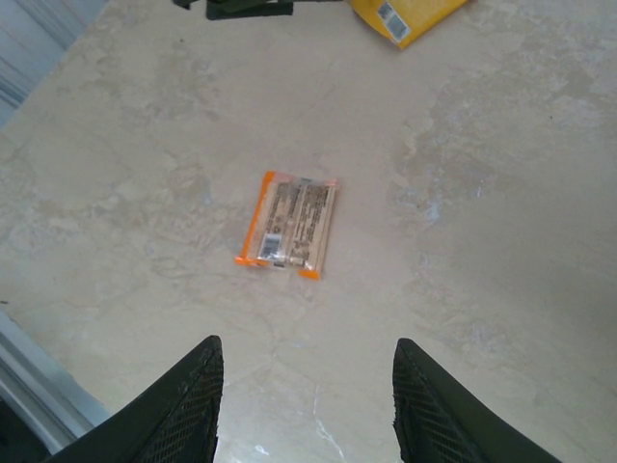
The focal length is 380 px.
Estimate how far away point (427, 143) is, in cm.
35.9
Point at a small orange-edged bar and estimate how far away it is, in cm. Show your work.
Position in the image: (287, 224)
Edges: (254, 215), (328, 230)
Apparent size = √((328 − 254)² + (230 − 215)²) = 76 px
Real size ≈ 7.3 cm
Depth = focal length × real size ÷ apparent size = 380 × 7.3 ÷ 76 = 36.5 cm
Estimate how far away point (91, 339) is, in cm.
37.0
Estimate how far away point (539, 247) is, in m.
0.306
